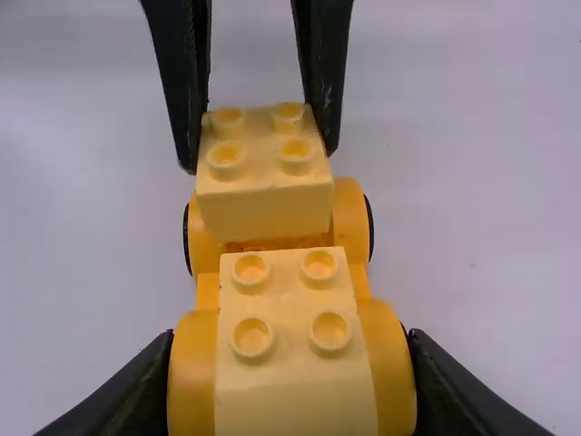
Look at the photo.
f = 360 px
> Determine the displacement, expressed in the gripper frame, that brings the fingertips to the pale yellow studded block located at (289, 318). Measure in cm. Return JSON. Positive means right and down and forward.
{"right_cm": -0.1, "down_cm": -2.0, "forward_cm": -0.9}
